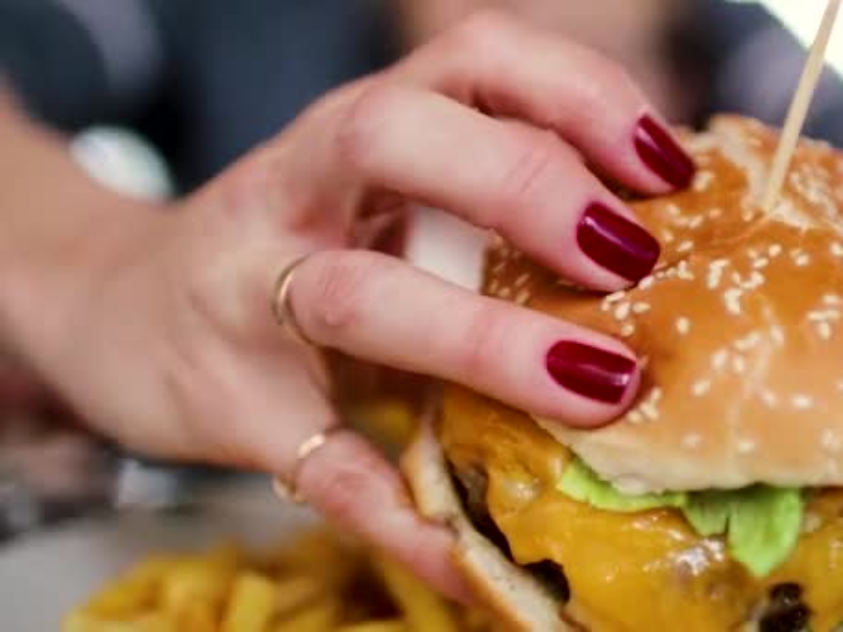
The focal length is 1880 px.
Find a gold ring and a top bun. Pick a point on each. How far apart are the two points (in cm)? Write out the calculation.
Gold ring: at (285, 303), depth ≈ 38.7 cm
Top bun: at (773, 335), depth ≈ 34.8 cm
Gap across the image ≈ 9.6 cm
Depth gap = 38.7 − 34.8 = 3.9 cm
Distance = √(gap across the image² + depth gap²) = √(9.6² + 3.9²) = 10.4 cm
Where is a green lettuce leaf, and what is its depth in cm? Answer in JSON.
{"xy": [710, 514], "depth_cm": 35.0}
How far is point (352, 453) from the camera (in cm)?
40.5
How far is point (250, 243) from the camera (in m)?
0.407
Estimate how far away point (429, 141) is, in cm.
36.3
